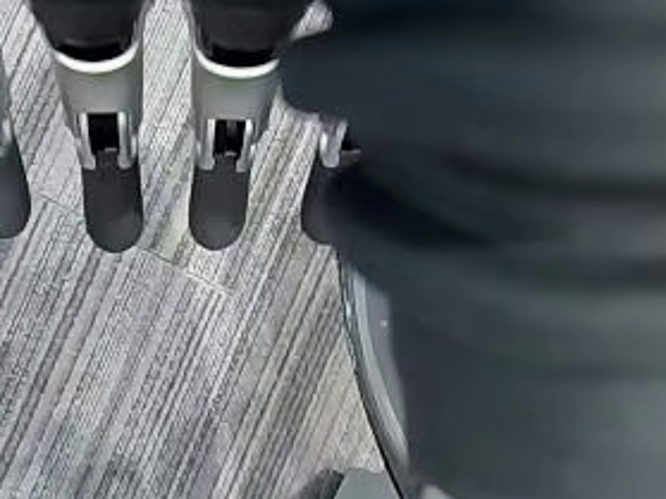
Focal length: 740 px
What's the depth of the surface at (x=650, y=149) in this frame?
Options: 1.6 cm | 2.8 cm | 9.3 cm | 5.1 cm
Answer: 5.1 cm
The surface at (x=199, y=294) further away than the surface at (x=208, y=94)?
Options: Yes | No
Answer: Yes
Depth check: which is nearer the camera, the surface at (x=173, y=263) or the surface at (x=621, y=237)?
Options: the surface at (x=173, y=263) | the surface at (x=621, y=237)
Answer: the surface at (x=621, y=237)
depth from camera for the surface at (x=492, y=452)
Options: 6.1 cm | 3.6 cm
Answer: 6.1 cm
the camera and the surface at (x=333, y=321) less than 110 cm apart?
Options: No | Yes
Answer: Yes
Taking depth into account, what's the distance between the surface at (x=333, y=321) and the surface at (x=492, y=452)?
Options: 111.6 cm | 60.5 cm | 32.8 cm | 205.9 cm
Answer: 60.5 cm
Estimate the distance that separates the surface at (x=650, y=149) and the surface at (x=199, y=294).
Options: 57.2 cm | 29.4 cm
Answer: 57.2 cm
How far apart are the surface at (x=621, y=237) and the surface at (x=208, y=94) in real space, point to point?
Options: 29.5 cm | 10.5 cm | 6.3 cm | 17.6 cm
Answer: 10.5 cm
